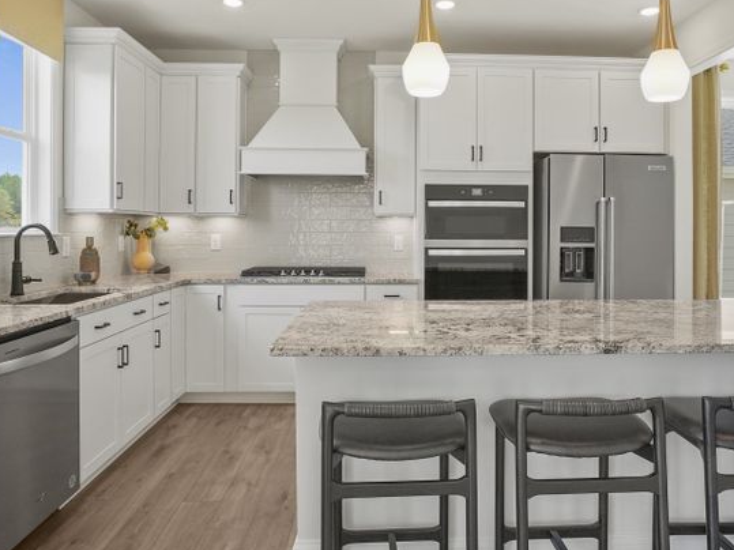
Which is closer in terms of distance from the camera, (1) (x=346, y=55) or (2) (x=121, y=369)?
(2) (x=121, y=369)

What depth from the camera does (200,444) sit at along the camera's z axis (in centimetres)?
368

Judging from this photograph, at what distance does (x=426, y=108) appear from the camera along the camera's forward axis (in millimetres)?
4362

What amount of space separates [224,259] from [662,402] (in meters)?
3.83

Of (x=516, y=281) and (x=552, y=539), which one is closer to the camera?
(x=552, y=539)

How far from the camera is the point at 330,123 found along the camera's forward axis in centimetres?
448

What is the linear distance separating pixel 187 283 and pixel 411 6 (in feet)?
7.76

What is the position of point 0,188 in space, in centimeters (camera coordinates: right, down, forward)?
(-192, -46, 336)

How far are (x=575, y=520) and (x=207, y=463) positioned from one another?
1954mm

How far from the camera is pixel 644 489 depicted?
1611 millimetres

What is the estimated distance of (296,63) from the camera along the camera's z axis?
4.56 meters

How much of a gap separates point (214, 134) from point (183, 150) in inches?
10.1

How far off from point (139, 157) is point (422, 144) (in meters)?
1.93

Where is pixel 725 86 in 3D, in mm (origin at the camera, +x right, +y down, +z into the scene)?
(2982, -1571, 4961)

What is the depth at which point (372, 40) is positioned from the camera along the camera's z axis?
14.9ft

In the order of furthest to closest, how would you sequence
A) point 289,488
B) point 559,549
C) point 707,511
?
point 289,488 → point 559,549 → point 707,511

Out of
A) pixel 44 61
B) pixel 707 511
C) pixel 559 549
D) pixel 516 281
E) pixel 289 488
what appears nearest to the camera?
pixel 707 511

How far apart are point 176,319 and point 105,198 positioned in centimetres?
91

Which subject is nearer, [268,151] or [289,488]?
[289,488]

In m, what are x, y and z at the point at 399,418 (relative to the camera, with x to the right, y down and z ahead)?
(0.09, 0.39, 1.71)

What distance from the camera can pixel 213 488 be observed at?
304 cm

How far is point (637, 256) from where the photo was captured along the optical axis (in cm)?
416

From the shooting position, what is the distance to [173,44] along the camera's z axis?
478 cm
